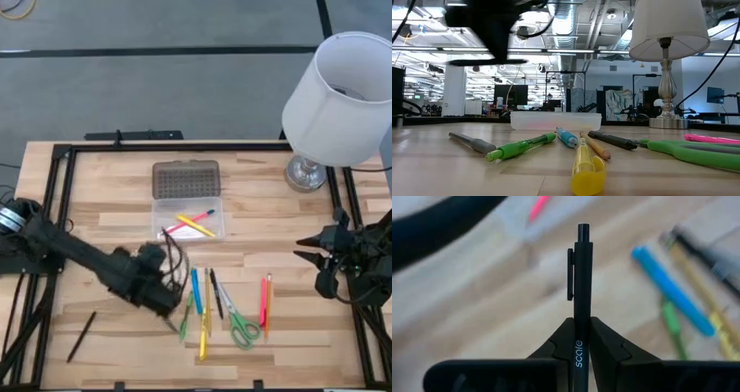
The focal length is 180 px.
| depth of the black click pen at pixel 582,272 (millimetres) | 96 |
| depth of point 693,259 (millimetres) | 216 |
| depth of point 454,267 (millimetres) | 246 |
